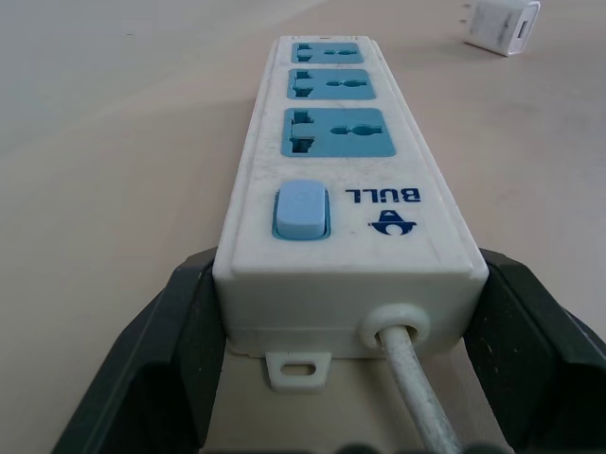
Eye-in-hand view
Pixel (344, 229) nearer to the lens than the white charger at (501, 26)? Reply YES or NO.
YES.
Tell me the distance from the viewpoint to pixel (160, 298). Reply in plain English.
7.3 cm, roughly.
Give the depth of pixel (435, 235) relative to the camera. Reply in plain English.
Approximately 8.0 cm.
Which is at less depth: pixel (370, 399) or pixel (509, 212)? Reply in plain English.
Pixel (370, 399), I think.
